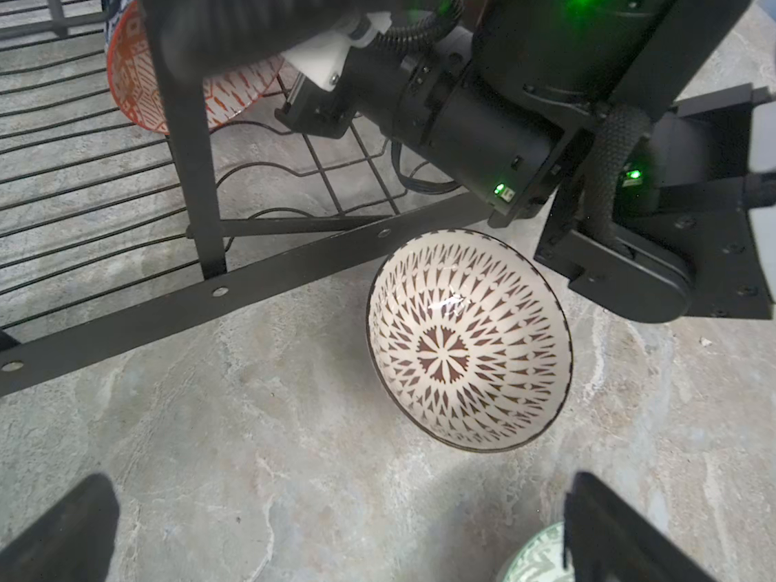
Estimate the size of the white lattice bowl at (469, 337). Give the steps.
True size ≈ 10.8 cm
Edge pixels: (393, 398), (547, 283)
Size in pixels = √((547 - 393)² + (398 - 283)²) = 192 px
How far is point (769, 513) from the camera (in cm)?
28.6
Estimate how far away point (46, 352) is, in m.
0.213
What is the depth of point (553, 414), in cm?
23.4
